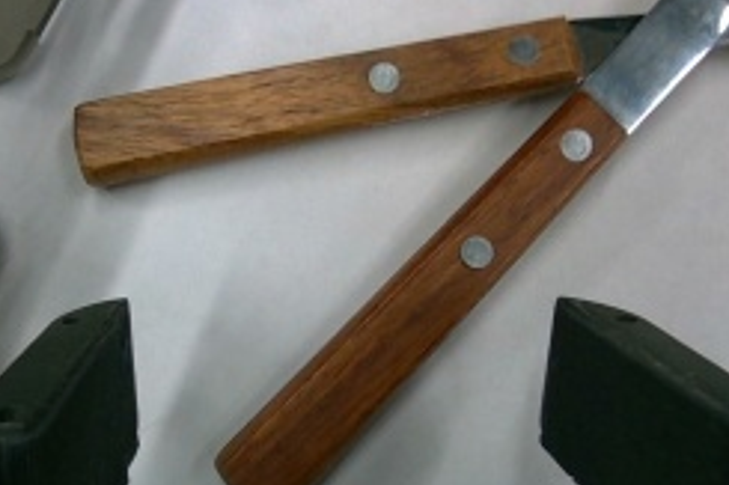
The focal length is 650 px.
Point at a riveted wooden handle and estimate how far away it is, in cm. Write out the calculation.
Pixel: (156, 132)
Opposite edges: (79, 148), (573, 40)
Size in the image = sqrt((573 - 79)^2 + (148 - 40)^2) = 506 px
True size: about 9.7 cm
Depth = focal length * true size / size in the image = 650 * 9.7 / 506 = 12.5 cm
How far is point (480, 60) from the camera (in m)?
0.123
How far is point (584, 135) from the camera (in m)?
0.119
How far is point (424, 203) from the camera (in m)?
0.132
